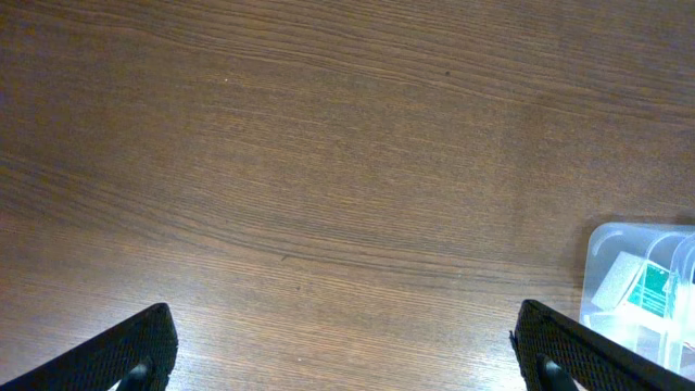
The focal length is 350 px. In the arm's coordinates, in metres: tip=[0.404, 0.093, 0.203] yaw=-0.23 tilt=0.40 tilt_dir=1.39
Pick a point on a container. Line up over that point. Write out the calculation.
Container: at (637, 297)
Spot straight below the gripper: (353, 220)
Gap right in the picture ≈ 0.230 m
Gap up in the picture ≈ -0.058 m
Picture right, in the arm's axes = (cos(yaw), sin(yaw)) = (cos(-0.23), sin(-0.23)) = (0.974, -0.228)
Picture up, in the arm's axes = (-sin(yaw), cos(yaw)) = (0.228, 0.974)
Move = gap right × picture right + gap up × picture up = 0.230 × (0.974, -0.228) + (-0.058) × (0.228, 0.974) = (0.211, -0.109) m
Target = tip + move = (0.404, 0.093) + (0.211, -0.109) = (0.615, -0.016) m
Length of the move = √(0.211² + (-0.109)²) = 0.237 m
Already lined up (within 0.02 m)? 0.237 ≥ 0.02, so no
